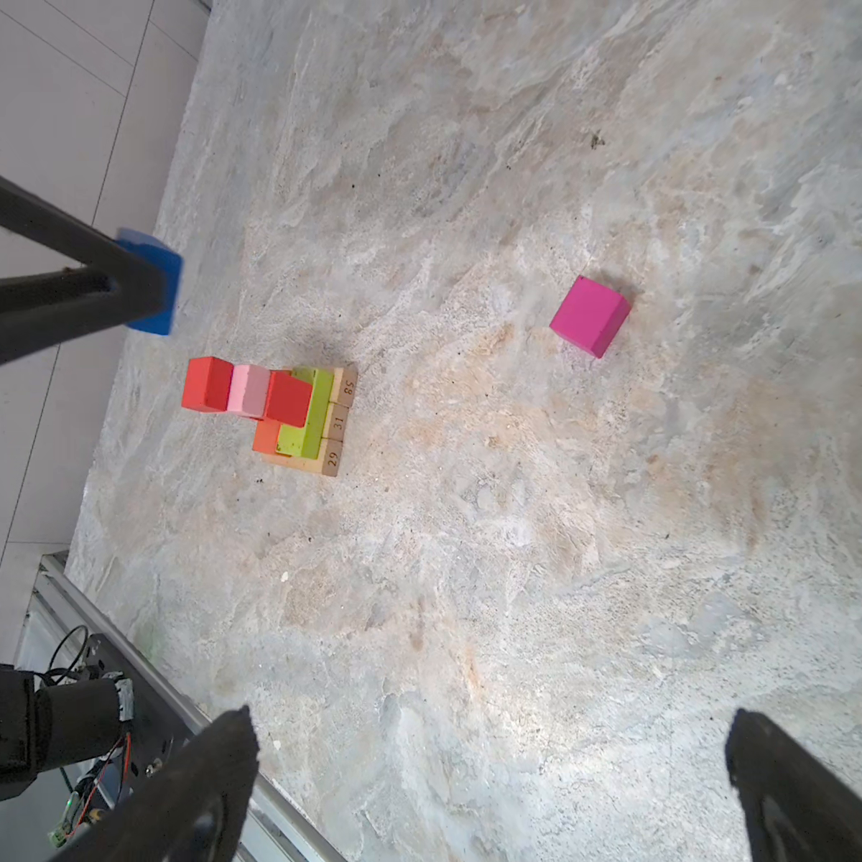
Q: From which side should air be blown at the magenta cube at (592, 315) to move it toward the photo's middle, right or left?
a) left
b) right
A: b
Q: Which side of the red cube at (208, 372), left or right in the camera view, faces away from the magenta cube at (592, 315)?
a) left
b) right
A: a
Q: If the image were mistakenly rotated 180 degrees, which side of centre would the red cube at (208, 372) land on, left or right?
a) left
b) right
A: b
